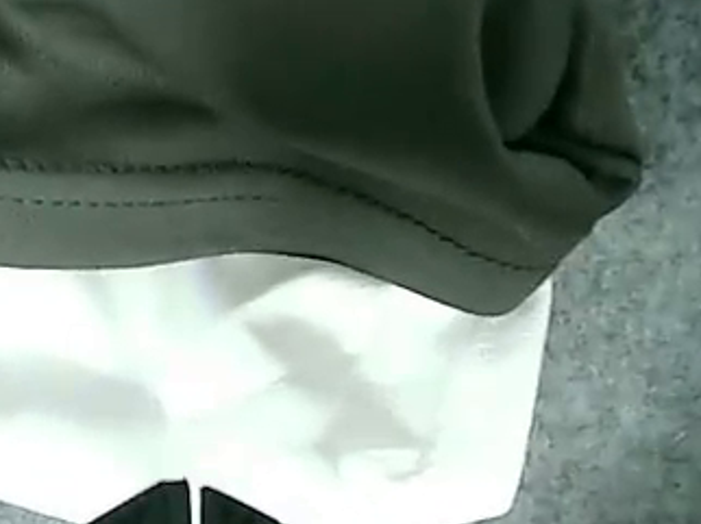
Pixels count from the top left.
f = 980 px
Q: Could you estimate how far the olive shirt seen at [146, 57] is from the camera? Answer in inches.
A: 5.6
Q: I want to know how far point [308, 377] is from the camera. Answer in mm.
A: 167
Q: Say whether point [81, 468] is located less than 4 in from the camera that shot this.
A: no
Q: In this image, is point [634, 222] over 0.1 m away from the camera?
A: yes
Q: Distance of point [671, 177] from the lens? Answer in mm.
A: 196
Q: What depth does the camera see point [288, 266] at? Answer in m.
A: 0.173
